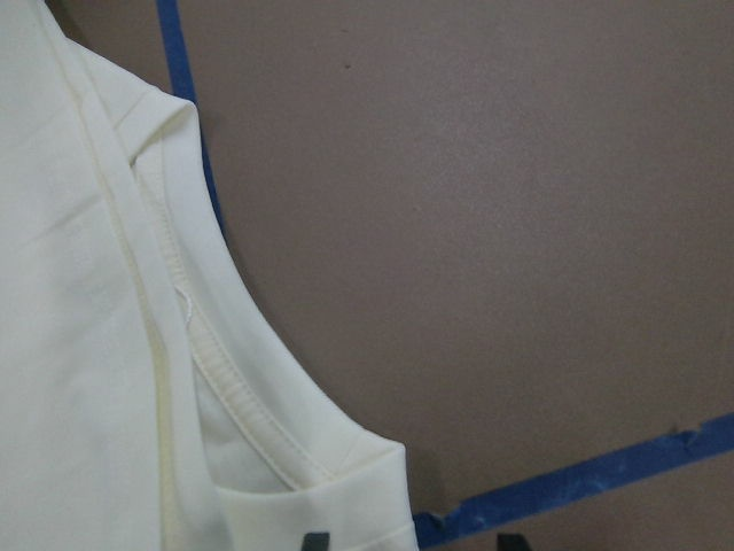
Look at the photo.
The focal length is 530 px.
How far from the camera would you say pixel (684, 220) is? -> About 19.4 cm
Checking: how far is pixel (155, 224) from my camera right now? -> About 21.4 cm
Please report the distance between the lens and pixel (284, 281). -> About 20.2 cm
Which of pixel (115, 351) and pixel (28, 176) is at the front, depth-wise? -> Pixel (115, 351)
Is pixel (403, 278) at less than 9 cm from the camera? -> No
